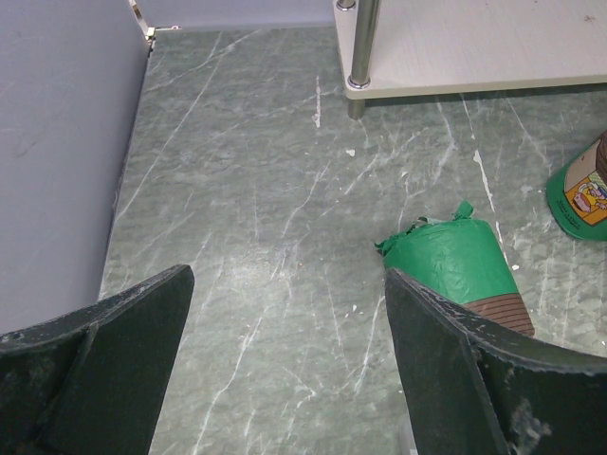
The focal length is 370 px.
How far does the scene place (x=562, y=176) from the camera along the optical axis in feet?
1.500

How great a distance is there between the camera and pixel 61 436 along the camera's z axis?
73 millimetres

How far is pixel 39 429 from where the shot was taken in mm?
68

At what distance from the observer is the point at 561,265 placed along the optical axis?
0.451 metres

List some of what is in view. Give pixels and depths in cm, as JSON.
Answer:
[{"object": "silver leg", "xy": [360, 47], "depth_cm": 44.4}]

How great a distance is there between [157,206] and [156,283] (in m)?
0.413

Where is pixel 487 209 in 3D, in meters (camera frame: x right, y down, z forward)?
(0.243, -0.028, 0.486)

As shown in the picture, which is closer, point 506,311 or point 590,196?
point 506,311

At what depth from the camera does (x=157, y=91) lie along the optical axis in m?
0.589

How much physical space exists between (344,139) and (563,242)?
315 millimetres

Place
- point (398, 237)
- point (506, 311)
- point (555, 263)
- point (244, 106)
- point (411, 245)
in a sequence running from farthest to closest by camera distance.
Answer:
point (244, 106) → point (555, 263) → point (398, 237) → point (411, 245) → point (506, 311)

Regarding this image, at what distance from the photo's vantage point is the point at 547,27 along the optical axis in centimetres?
53.5

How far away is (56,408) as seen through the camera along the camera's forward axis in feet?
0.236

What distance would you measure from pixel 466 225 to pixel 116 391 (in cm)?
34.9

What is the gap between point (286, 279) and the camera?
1.491 feet

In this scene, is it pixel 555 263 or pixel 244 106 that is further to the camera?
pixel 244 106

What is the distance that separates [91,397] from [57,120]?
442 millimetres

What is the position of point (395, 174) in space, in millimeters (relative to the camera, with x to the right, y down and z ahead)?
(128, -76, 512)
